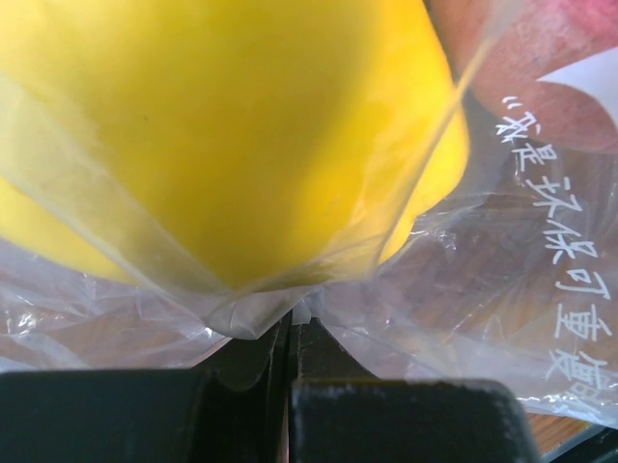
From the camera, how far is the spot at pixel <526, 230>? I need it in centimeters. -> The spot at pixel <526, 230> lies at roughly 14.8 cm from the camera.
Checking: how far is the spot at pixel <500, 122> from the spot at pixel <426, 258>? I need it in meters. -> From the spot at pixel <500, 122> to the spot at pixel <426, 258> it is 0.060 m.
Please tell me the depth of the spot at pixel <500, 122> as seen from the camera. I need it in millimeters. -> Measured from the camera, the spot at pixel <500, 122> is 127 mm away.
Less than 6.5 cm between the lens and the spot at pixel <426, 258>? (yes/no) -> No
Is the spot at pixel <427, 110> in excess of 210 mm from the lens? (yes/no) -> No
